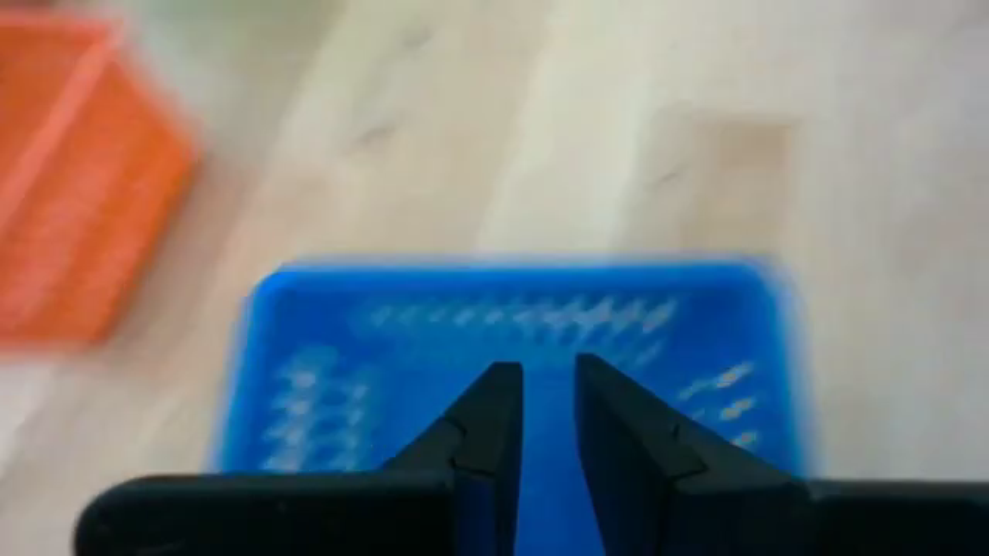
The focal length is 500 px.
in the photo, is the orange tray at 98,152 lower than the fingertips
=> No
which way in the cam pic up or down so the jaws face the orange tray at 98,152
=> up
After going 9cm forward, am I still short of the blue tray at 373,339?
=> No
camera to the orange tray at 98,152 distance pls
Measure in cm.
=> 15.5
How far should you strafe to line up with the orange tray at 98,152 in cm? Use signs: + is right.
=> -13.6
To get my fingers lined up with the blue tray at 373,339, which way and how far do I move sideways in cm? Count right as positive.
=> -4.8
